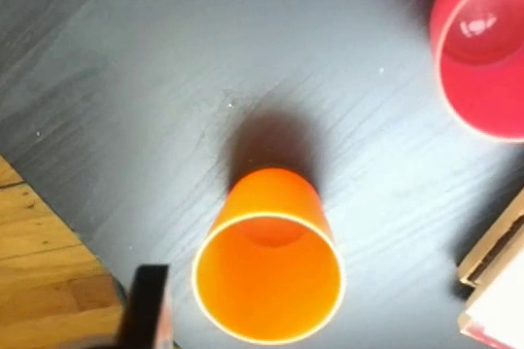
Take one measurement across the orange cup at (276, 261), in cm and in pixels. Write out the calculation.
Actual size ≈ 9.3 cm
Opposite edges: (237, 338), (314, 188)
Size in the image = √((314 − 237)² + (338 − 188)²) = 169 px
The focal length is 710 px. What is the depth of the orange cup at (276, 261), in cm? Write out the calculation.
Distance from the camera = focal length × actual size / size in the image = 710 × 9.3 / 169 = 39.1 cm
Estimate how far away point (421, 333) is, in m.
0.47
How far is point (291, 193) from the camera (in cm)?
38.5
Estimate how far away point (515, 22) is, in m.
0.37
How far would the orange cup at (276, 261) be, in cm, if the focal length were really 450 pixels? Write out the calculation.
Distance from the camera = focal length × actual size / size in the image = 450 × 9.3 / 169 = 24.8 cm
